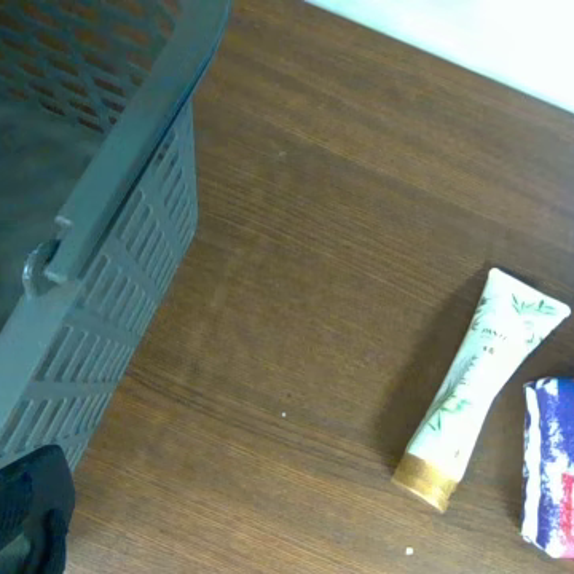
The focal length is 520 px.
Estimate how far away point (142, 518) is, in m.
0.415
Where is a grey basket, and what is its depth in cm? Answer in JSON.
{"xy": [8, 153], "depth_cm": 46.4}
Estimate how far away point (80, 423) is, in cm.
35.9
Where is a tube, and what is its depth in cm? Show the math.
Position in the image: (515, 318)
Edges: (406, 488), (532, 288)
Apparent span = sqrt((532 - 406)**2 + (488 - 288)**2) = 236 px
True span ~ 20.8 cm
Depth = focal length * true span / apparent span = 520 * 20.8 / 236 = 45.8 cm
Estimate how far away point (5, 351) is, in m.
0.191
